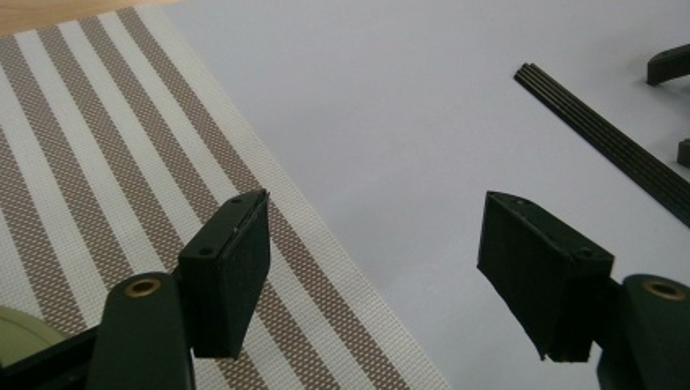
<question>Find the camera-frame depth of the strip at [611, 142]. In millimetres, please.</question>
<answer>Depth: 230 millimetres.</answer>
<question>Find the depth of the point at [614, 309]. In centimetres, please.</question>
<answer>Depth: 6.6 centimetres.</answer>
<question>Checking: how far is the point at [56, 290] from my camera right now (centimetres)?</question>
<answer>Its depth is about 14.2 centimetres.</answer>
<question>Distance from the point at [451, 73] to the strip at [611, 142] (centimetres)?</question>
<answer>The distance is about 11.3 centimetres.</answer>
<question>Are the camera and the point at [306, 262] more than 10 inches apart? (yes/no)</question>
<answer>no</answer>
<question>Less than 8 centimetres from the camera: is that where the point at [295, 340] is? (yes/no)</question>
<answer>no</answer>
